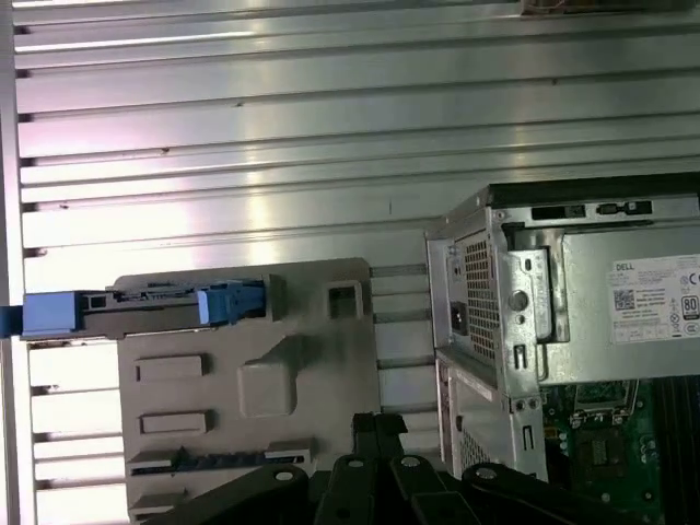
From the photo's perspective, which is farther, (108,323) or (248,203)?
(248,203)

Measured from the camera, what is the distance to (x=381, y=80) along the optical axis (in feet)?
1.27

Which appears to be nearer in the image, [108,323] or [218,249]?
[108,323]

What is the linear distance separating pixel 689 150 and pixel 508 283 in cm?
31.6

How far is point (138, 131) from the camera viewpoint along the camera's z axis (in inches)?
15.09

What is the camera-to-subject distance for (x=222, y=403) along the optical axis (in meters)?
0.36

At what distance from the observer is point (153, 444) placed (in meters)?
0.36

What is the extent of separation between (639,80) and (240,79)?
0.36 metres

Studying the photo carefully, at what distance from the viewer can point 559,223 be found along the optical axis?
0.21 meters

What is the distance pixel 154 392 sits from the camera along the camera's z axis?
0.36m

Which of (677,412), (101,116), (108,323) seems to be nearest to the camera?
(108,323)

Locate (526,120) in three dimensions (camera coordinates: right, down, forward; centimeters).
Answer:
(16.1, -13.2, 38.7)

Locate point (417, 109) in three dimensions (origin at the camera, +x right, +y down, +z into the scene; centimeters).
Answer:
(6.2, -14.1, 38.6)

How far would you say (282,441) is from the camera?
0.36 m

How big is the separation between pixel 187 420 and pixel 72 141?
265 millimetres

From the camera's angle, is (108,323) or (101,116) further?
(101,116)

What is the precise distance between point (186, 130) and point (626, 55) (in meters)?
0.40

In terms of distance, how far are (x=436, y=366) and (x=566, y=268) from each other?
169 mm

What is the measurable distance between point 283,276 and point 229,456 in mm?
156

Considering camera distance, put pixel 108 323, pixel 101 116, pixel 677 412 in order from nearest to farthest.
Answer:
1. pixel 108 323
2. pixel 677 412
3. pixel 101 116

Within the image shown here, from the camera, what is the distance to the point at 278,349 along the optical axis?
0.29 meters

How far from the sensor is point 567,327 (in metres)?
0.21

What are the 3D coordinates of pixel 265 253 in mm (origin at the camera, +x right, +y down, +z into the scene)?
(-71, -12, 379)
